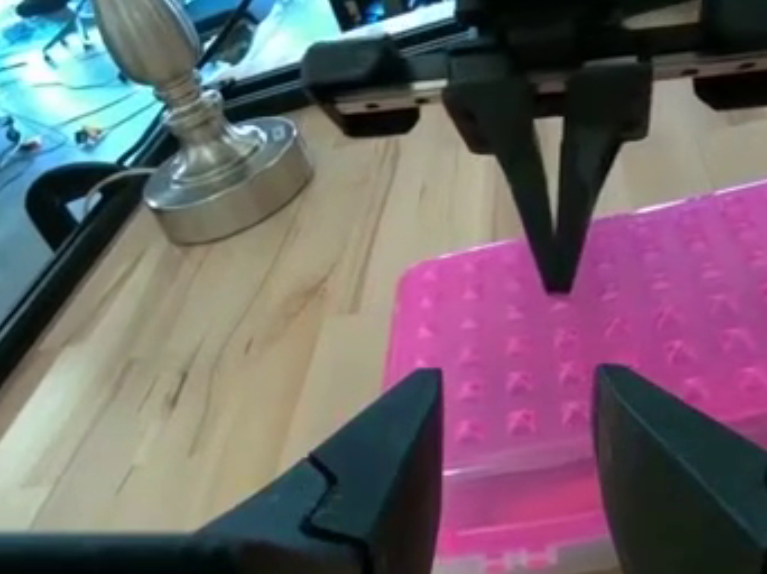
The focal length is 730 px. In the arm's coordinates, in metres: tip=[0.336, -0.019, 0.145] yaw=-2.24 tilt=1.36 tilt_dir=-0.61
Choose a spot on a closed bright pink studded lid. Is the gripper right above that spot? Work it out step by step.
Closed bright pink studded lid: pixel (745, 323)
Where the gripper would land: below the picture
Offset right in the picture ≈ 0.060 m
Offset up in the picture ≈ 0.097 m
Picture right, in the arm's axes = (cos(yaw), sin(yaw)) = (cos(-2.24), sin(-2.24)) = (-0.620, -0.784)
Picture up, in the arm's axes = (-sin(yaw), cos(yaw)) = (0.784, -0.620)
Move = offset right × picture right + offset up × picture up = 0.060 × (-0.620, -0.784) + 0.097 × (0.784, -0.620) = (0.039, -0.107) m
New position = tip + move = (0.336, -0.019) + (0.039, -0.107) = (0.375, -0.126) m
Distance to move = √(0.039² + (-0.107)²) = 0.114 m
Lined up (within 0.02 m)? 0.114 ≥ 0.02, so no
